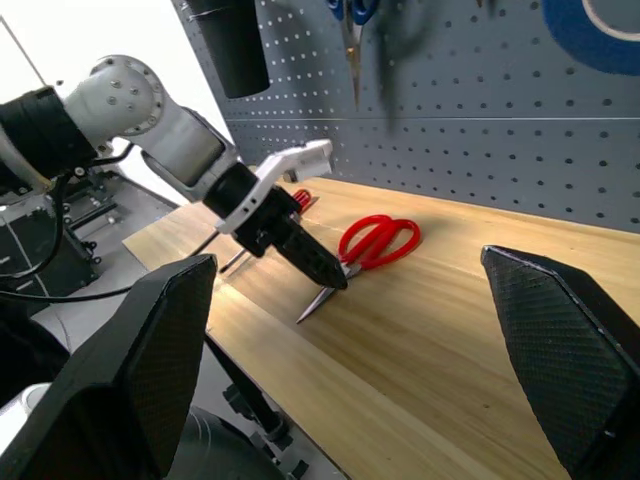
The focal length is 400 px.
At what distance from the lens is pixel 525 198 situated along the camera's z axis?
0.379 meters

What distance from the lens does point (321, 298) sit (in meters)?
0.386

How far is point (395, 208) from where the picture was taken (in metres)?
0.479

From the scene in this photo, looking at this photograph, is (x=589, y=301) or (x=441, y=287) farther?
(x=441, y=287)

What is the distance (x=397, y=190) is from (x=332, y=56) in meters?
0.181

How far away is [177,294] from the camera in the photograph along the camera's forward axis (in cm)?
7.8

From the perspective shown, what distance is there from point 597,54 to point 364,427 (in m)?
0.268

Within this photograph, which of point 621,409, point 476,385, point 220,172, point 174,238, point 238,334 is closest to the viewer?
point 621,409

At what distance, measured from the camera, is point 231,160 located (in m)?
0.343

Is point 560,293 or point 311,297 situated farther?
point 311,297

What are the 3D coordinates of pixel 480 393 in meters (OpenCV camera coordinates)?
(0.107, 0.099, 0.253)

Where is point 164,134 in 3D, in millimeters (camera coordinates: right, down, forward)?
(-120, -85, 317)

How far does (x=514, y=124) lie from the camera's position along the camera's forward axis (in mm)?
345

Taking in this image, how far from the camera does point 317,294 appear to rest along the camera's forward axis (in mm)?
401

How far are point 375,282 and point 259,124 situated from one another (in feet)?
1.365

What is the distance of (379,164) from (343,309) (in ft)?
0.729

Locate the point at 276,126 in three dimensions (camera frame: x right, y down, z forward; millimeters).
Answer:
(-62, -187, 649)

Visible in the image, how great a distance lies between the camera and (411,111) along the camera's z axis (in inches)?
16.62

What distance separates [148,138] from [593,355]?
1.060ft

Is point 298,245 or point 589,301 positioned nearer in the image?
point 589,301

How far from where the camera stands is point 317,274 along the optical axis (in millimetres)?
376

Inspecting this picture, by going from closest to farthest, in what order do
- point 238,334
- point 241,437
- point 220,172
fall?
point 220,172
point 238,334
point 241,437

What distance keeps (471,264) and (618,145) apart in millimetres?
141
